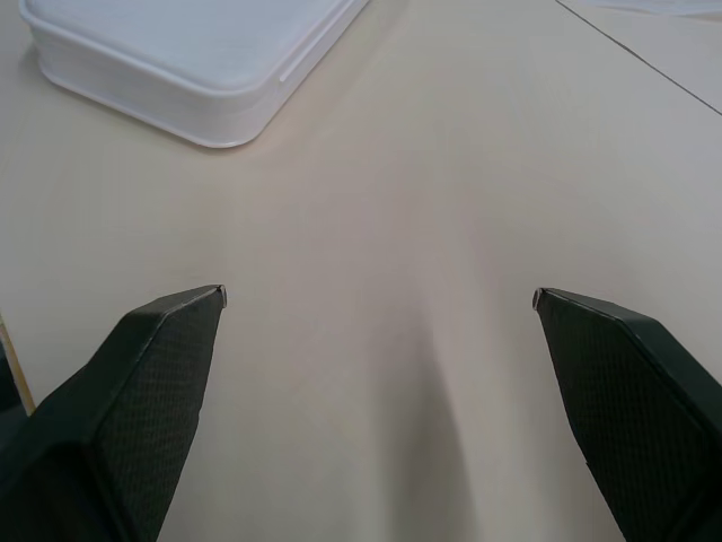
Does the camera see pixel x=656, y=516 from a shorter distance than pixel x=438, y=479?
yes
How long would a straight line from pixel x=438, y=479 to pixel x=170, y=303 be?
81mm
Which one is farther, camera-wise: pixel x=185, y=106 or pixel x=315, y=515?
pixel x=185, y=106
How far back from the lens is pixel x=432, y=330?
141mm
